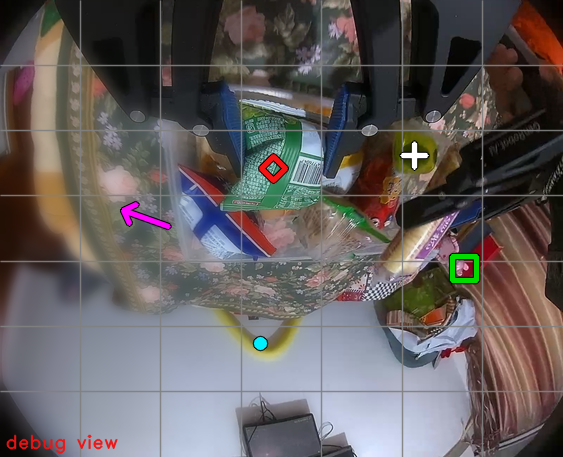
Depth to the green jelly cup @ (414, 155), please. About 18.2 cm
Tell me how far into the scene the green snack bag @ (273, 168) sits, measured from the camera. About 10.0 cm
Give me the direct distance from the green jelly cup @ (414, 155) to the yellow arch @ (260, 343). About 130.6 cm
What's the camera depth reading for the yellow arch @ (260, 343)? About 117.1 cm
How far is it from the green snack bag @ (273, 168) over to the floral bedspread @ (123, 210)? About 23.8 cm
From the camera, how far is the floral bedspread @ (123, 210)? About 22.1 cm
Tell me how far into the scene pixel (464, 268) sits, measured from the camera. About 78.9 cm
